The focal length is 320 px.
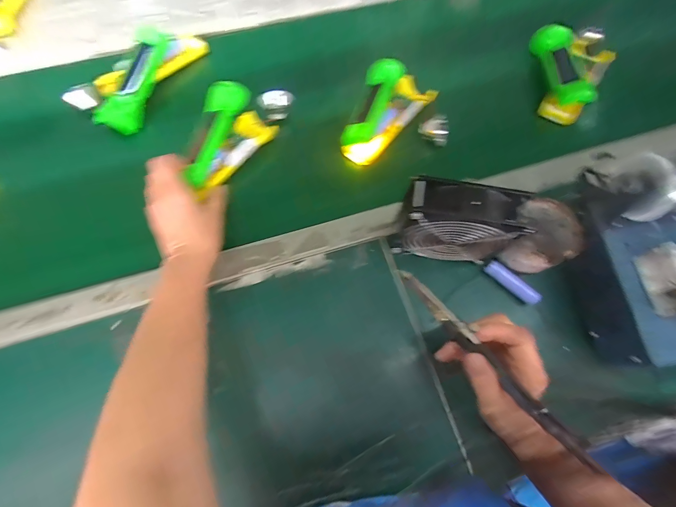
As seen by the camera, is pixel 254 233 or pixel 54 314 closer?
pixel 54 314

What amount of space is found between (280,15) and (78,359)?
26.38 inches

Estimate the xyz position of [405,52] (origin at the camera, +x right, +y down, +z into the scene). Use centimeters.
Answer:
(21.5, -63.8, 100.8)

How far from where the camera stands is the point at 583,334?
379 millimetres

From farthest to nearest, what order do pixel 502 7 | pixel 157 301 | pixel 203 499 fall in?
1. pixel 502 7
2. pixel 157 301
3. pixel 203 499

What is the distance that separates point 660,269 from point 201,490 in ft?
1.539

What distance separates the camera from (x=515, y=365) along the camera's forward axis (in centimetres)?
27.8

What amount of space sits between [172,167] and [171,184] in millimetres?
21

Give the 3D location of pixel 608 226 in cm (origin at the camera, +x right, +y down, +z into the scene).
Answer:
(30.2, -3.0, 35.4)

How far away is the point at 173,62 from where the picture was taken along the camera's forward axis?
0.503 metres

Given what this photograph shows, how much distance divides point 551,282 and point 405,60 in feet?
2.975

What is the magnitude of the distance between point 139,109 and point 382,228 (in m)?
0.394

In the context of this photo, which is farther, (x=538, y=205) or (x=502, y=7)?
(x=502, y=7)

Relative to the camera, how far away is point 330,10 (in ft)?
1.891

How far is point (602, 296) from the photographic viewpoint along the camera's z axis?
35.1 centimetres

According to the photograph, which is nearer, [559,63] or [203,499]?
[203,499]

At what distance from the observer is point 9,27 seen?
532 millimetres

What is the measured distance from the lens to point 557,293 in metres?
0.400

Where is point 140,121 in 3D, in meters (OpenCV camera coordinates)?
(-0.293, -0.195, 0.470)

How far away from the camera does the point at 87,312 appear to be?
374 mm

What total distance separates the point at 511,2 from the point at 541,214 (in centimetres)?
81.7

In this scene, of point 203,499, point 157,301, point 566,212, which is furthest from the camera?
point 566,212

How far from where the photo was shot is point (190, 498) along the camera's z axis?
0.212 m
